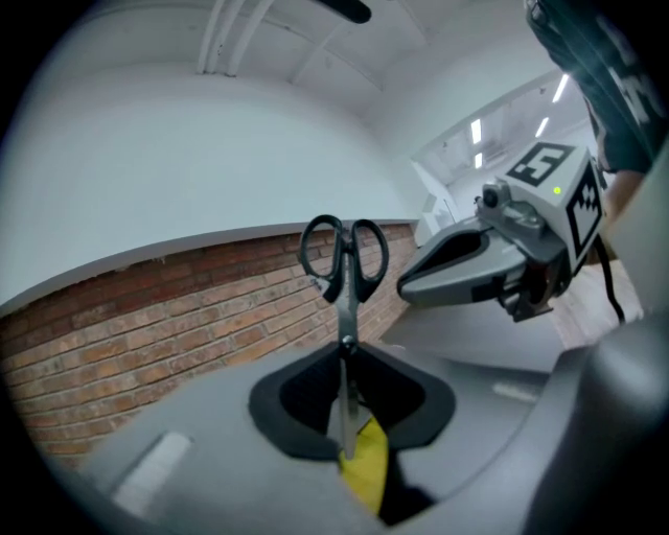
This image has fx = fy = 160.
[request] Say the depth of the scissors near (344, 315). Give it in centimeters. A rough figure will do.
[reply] ~11 cm
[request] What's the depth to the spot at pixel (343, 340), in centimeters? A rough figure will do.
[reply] ~11 cm
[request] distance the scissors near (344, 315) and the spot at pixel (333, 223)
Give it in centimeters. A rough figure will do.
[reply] ~7 cm
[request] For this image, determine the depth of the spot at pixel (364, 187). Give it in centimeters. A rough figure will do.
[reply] ~104 cm
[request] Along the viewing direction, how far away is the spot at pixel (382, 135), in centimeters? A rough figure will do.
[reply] ~166 cm
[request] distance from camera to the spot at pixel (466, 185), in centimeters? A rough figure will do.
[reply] ~460 cm
